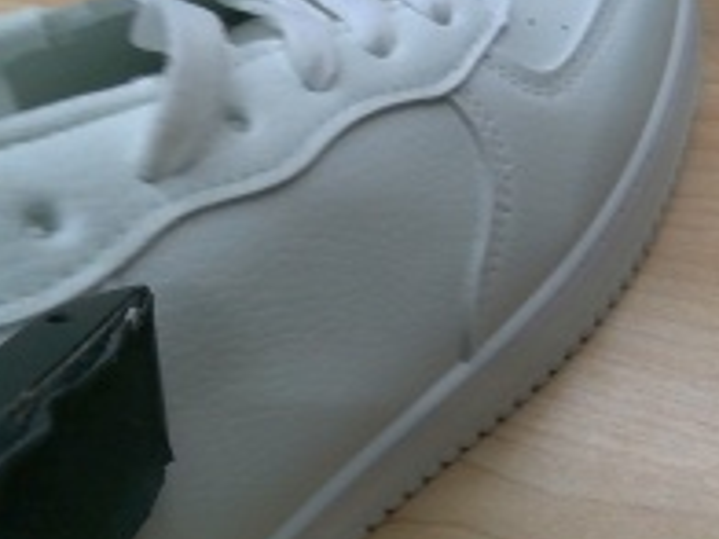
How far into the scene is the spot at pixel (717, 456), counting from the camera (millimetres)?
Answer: 159 mm.
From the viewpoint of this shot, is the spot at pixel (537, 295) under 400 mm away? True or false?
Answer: True.
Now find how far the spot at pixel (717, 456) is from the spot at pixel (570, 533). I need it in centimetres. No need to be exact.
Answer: 3 cm.
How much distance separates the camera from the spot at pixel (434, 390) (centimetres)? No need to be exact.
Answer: 15 cm.
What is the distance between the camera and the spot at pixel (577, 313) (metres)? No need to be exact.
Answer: 0.17 m.
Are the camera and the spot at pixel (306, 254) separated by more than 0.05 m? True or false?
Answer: True.
